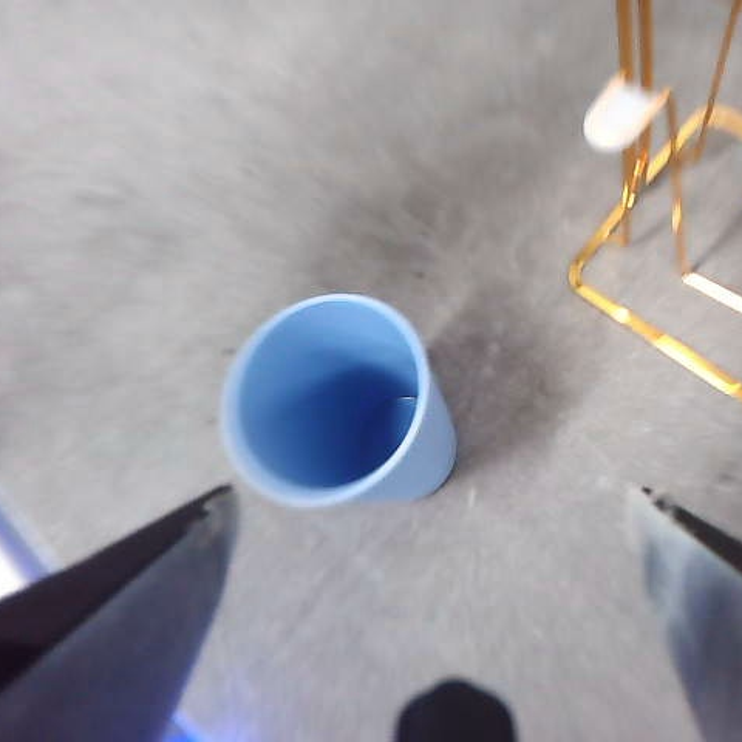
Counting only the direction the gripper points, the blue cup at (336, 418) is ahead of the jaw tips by 19.9 cm.
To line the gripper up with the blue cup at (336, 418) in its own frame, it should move 5.4 cm left and 7.6 cm down.
